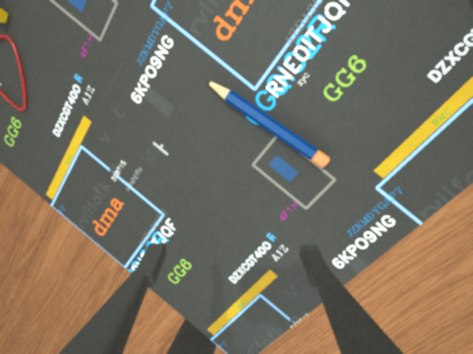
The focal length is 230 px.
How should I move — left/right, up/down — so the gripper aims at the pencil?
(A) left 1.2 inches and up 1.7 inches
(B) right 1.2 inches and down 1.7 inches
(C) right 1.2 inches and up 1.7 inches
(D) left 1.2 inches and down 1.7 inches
C
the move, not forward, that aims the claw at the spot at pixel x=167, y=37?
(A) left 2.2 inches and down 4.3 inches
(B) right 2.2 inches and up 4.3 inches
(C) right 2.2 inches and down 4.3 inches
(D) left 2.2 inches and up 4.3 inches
D
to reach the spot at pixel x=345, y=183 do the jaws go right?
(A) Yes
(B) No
A
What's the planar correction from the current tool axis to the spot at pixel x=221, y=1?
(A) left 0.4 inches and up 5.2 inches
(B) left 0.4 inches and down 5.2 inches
A
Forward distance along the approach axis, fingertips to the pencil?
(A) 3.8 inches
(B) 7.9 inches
A
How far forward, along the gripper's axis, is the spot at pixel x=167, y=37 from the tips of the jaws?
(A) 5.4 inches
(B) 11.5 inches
A
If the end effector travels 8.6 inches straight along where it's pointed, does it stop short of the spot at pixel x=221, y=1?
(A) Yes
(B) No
B
